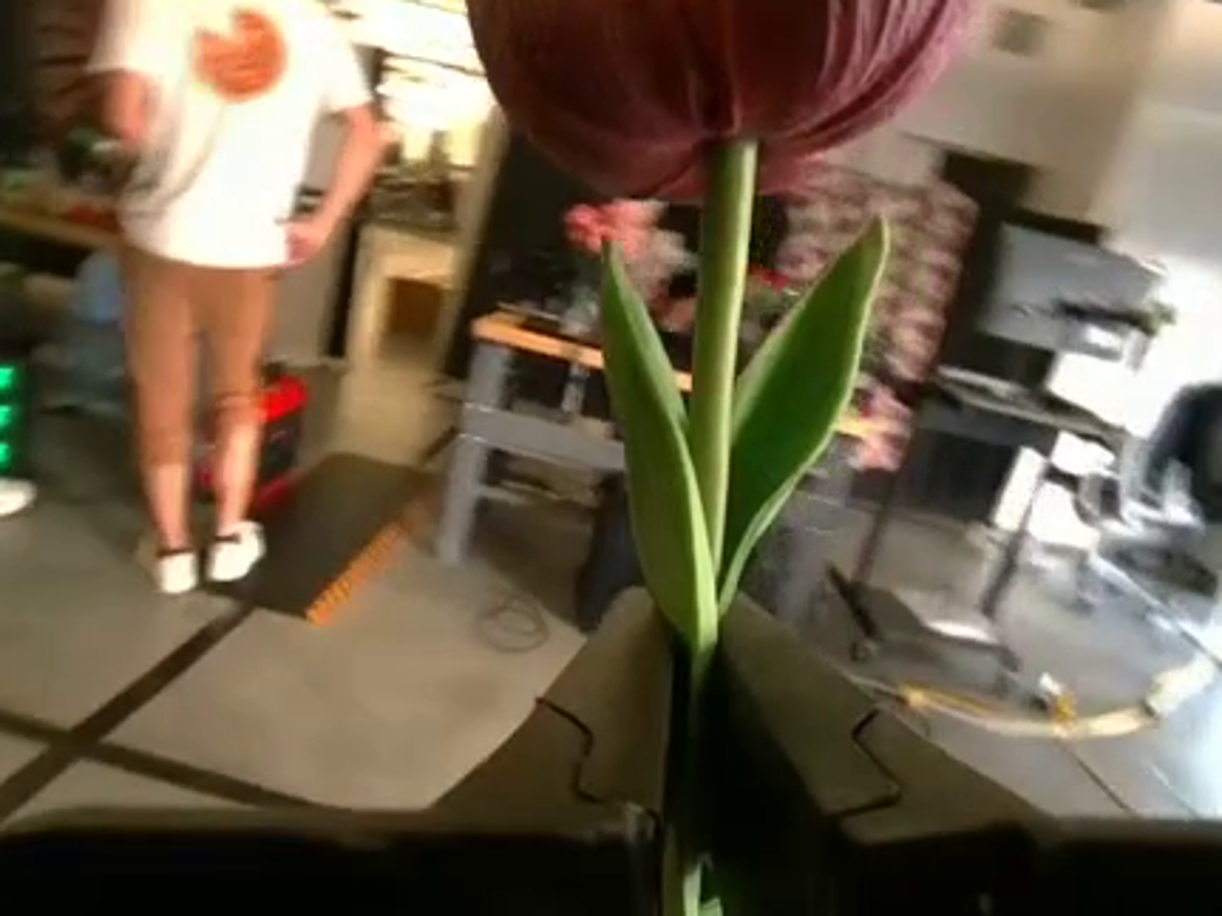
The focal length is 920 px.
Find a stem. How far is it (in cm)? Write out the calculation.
Pixel: (732, 157)
Edges: (702, 499), (735, 140)
Size in the image = √((735 − 702)² + (499 − 140)²) = 361 px
Actual size ≈ 3.6 cm
Distance from the camera = focal length × actual size ÷ size in the image = 920 × 3.6 ÷ 361 = 9.2 cm
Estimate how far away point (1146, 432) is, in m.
3.88
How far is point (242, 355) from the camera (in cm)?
232.0
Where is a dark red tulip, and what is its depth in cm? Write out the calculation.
Pixel: (650, 63)
Edges: (491, 83), (928, 83)
Size in the image = 928 − 491 = 437 px
Actual size ≈ 4.4 cm
Distance from the camera = focal length × actual size ÷ size in the image = 920 × 4.4 ÷ 437 = 9.3 cm
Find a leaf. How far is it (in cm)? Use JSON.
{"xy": [795, 384], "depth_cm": 10.1}
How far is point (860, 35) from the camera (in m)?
0.08
